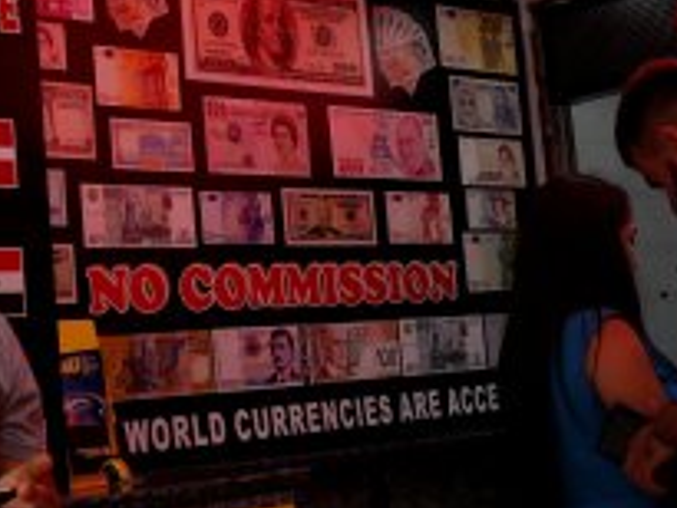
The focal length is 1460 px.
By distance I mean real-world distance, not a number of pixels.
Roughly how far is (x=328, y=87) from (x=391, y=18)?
43 centimetres

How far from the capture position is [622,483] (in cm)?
329

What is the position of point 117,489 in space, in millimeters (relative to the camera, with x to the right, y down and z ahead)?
(-468, 498, 3061)

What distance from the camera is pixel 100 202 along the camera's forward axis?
4.19m

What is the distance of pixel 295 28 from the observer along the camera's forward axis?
480cm

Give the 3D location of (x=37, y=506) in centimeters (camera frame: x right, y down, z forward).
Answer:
(-37, 31, 176)

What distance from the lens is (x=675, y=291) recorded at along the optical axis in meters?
5.65

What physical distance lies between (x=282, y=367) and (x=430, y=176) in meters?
1.01

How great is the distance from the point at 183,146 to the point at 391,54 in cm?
102

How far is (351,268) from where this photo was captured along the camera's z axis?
487 centimetres

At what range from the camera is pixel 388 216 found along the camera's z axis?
502 centimetres

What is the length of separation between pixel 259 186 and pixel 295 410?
721mm

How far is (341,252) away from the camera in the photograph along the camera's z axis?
485cm

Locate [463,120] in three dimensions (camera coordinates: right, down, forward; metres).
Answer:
(0.46, -0.49, 5.38)

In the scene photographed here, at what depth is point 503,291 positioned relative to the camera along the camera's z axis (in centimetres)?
542

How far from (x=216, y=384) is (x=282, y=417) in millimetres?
275

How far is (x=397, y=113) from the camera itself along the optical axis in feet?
16.8
